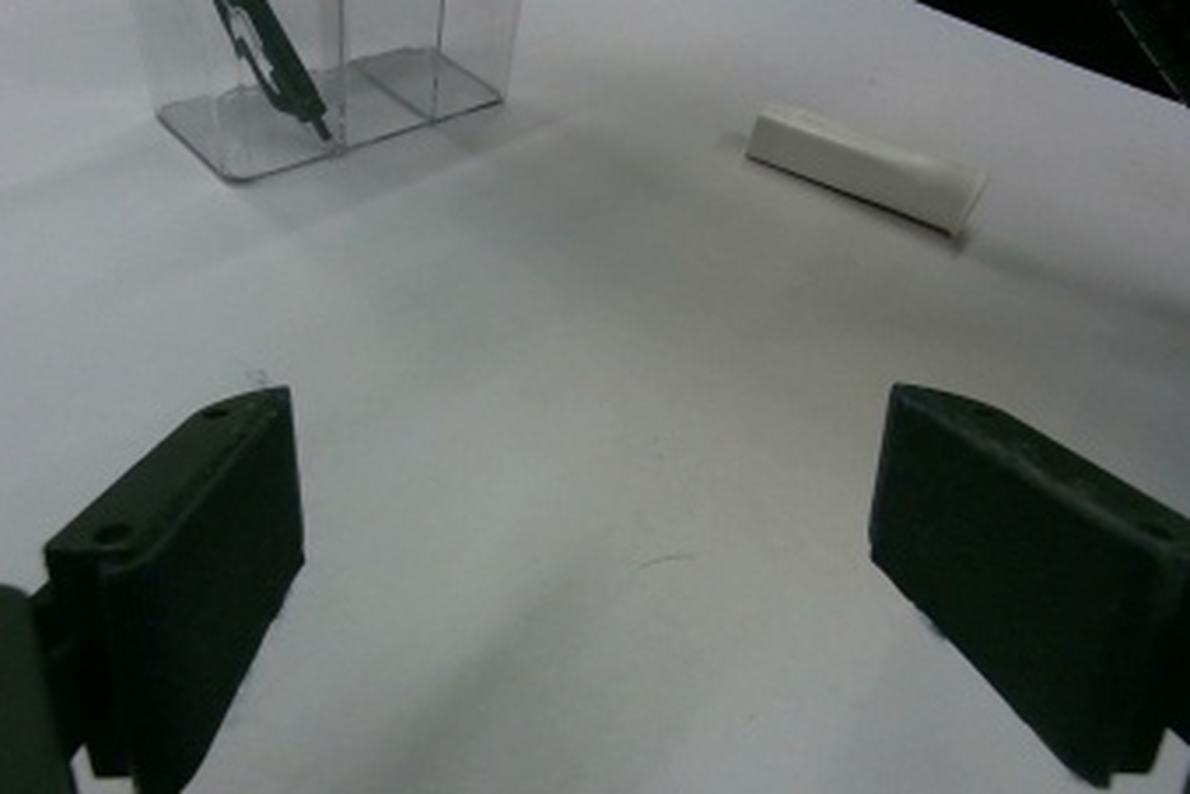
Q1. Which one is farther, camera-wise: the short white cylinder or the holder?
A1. The short white cylinder

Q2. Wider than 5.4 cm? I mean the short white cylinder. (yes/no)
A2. No

